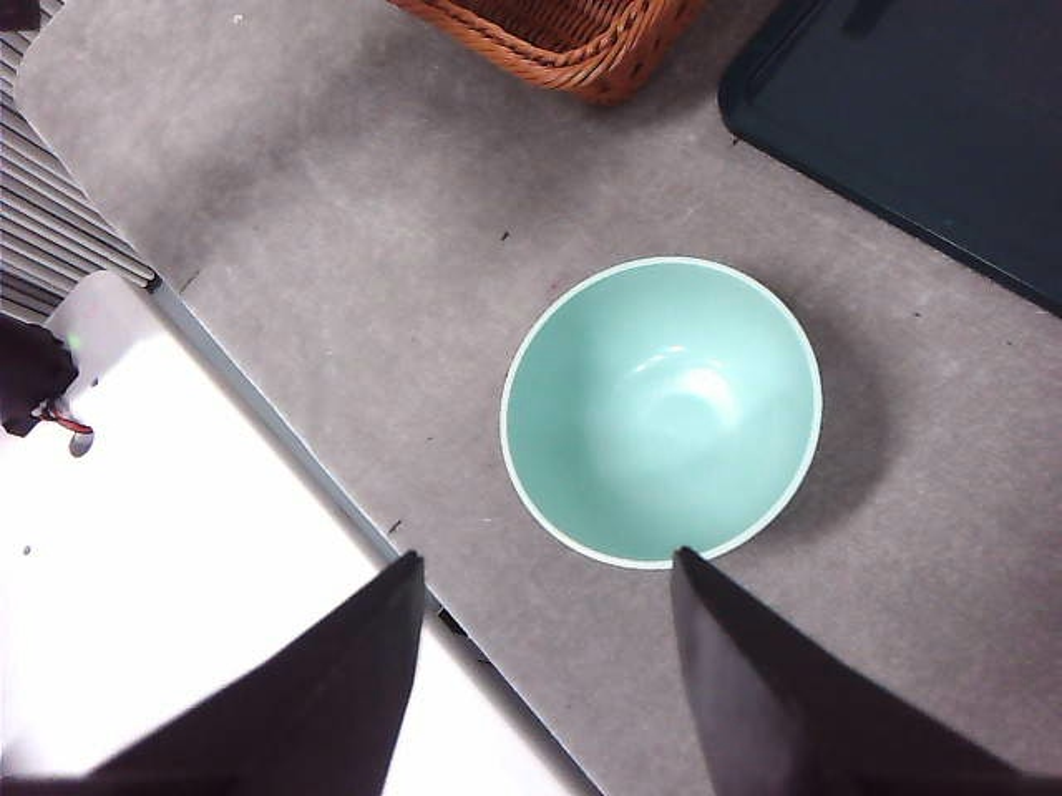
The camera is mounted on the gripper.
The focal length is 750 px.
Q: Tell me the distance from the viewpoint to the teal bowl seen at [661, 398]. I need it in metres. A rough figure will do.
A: I'd say 0.33 m.
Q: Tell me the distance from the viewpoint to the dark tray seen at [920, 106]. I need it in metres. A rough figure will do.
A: I'd say 0.33 m.
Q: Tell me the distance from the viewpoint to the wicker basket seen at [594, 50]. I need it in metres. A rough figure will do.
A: I'd say 0.33 m.
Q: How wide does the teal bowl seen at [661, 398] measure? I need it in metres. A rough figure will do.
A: About 0.12 m, judging by the image.
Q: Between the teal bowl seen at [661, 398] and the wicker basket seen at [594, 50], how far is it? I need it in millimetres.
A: Looks like 154 mm.
